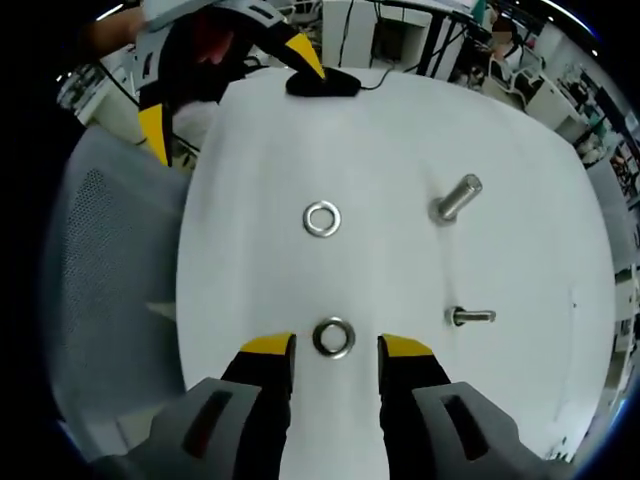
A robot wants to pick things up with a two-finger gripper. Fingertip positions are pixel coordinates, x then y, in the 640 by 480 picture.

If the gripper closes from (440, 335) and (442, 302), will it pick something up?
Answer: No

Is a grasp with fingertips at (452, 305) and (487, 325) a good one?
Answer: Yes

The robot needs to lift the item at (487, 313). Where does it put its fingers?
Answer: [[470, 332], [471, 301]]

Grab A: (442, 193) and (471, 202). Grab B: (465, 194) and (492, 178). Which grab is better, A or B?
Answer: A

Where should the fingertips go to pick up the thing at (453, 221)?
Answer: [[446, 174], [469, 226]]

